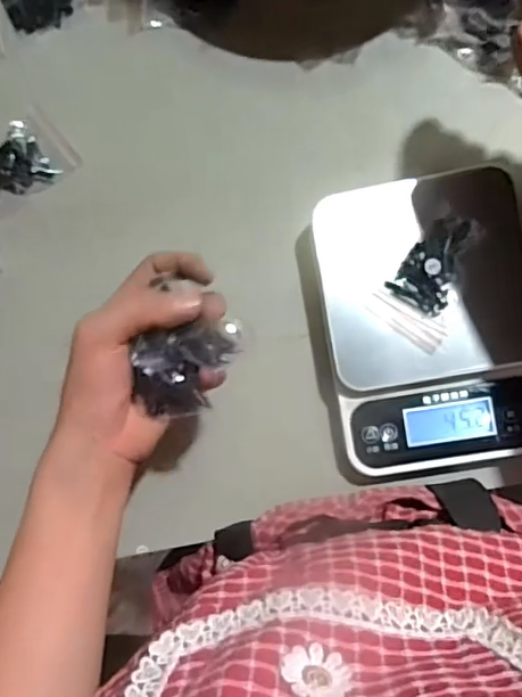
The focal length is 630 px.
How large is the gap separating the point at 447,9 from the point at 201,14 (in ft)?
0.600

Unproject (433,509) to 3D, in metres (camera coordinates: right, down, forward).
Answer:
(0.105, 0.098, 0.376)

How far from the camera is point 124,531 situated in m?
0.463

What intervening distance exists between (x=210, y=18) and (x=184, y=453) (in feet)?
1.091

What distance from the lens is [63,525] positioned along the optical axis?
353mm

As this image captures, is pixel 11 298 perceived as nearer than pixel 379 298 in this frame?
No

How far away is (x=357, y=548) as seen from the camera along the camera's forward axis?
0.284 meters

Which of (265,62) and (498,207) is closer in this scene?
(498,207)

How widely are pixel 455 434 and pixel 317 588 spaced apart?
224 millimetres

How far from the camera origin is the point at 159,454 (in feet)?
1.549

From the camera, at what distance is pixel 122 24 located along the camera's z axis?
0.524 meters

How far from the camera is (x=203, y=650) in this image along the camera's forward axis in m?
0.242

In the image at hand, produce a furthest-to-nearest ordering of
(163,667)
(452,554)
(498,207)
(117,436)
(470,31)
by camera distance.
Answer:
1. (470,31)
2. (498,207)
3. (117,436)
4. (452,554)
5. (163,667)

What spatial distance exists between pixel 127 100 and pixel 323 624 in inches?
16.84

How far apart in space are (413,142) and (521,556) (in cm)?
32.0

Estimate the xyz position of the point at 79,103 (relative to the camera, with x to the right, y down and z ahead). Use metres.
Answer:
(-0.141, -0.187, 0.513)

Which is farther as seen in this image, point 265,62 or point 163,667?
point 265,62

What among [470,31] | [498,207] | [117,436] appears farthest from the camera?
[470,31]

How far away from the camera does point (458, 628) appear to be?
0.818 ft

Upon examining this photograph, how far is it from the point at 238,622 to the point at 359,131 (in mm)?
380

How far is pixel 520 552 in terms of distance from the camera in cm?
29.7

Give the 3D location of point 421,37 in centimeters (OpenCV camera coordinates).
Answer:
(12.0, -23.0, 50.2)

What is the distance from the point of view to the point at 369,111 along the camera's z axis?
50.0cm
